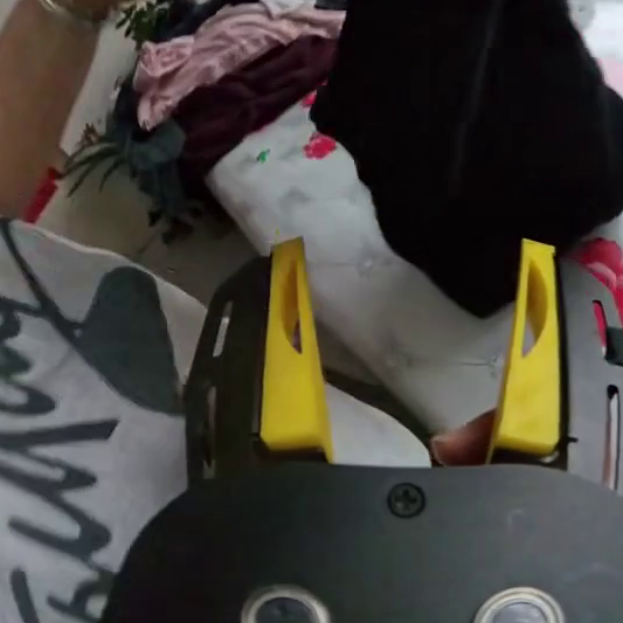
By my estimate, pixel [222, 13] is 28 inches from the camera.
By my estimate, pixel [323, 152] is 23 inches from the camera.
By my estimate, pixel [427, 400] is 14 inches from the camera.
By my estimate, pixel [264, 56] is 27 inches from the camera.
By my estimate, pixel [254, 7] is 26 inches from the camera.
By my estimate, pixel [253, 181] is 26 inches from the camera.
